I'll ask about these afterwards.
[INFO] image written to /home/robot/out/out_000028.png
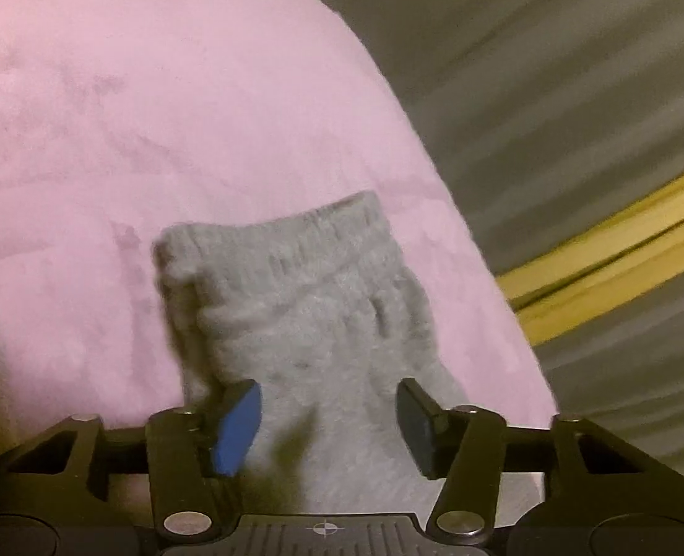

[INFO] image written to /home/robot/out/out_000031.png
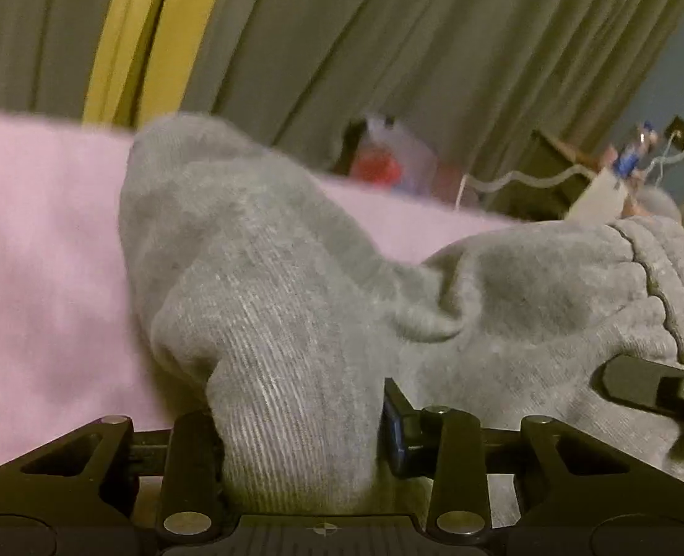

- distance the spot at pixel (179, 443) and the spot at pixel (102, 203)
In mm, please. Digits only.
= 297
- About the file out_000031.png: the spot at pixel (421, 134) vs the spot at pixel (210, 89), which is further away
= spot at pixel (421, 134)
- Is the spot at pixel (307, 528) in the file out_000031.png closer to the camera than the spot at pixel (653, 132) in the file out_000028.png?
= Yep.
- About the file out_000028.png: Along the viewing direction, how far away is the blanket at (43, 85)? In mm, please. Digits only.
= 202
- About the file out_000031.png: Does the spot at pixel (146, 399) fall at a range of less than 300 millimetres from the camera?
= Yep.
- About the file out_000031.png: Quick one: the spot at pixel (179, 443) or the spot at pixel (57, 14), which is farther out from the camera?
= spot at pixel (57, 14)
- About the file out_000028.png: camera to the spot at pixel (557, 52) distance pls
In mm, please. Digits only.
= 1044
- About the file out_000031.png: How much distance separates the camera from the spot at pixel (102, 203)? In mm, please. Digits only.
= 322
